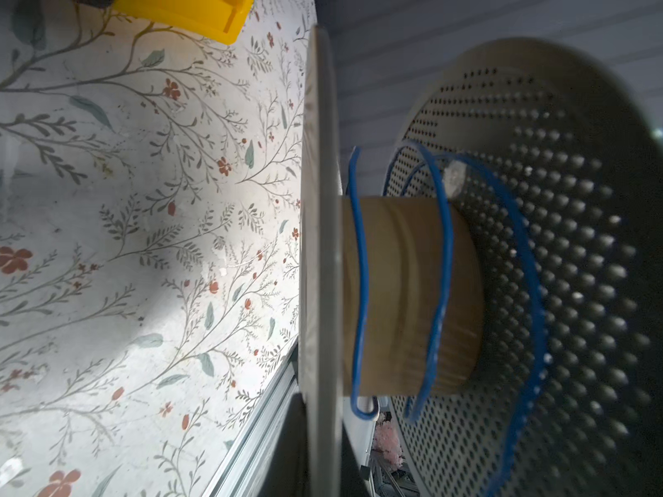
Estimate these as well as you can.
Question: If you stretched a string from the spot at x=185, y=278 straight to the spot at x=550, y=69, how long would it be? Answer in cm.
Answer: 25.0

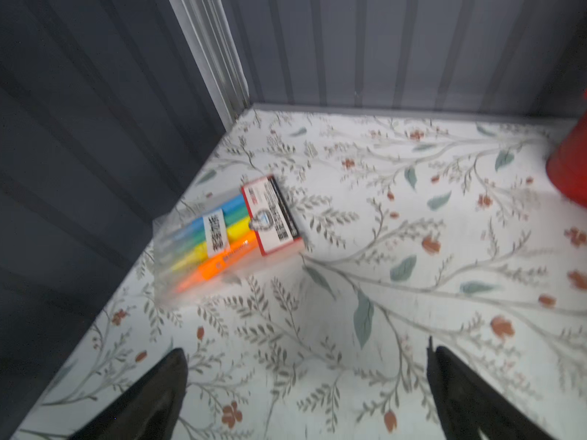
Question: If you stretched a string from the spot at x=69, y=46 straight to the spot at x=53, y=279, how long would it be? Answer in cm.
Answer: 19.8

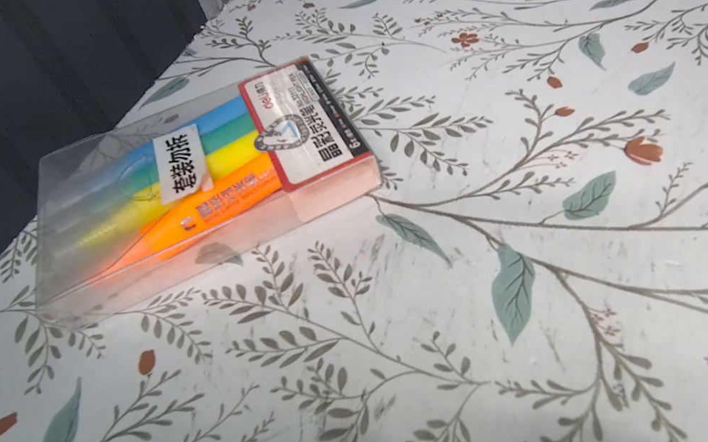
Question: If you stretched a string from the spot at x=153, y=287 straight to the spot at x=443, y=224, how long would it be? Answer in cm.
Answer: 12.1

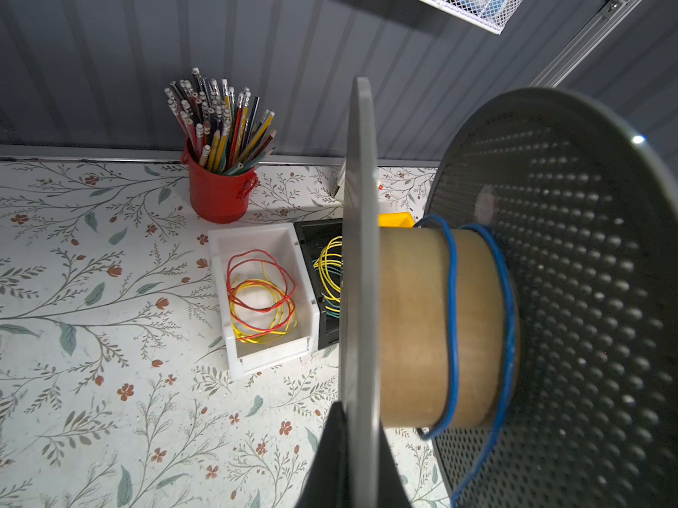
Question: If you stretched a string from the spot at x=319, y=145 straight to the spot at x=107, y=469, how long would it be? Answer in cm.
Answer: 58.9

